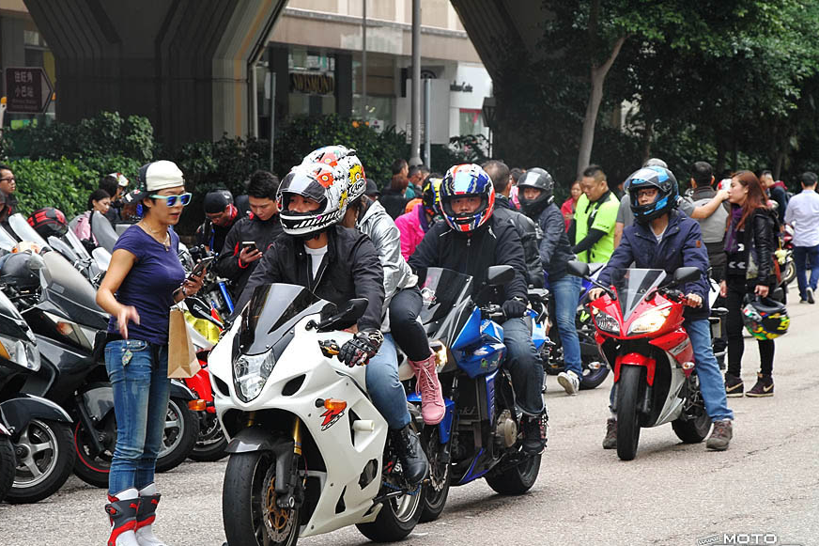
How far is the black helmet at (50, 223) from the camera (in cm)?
2351.4
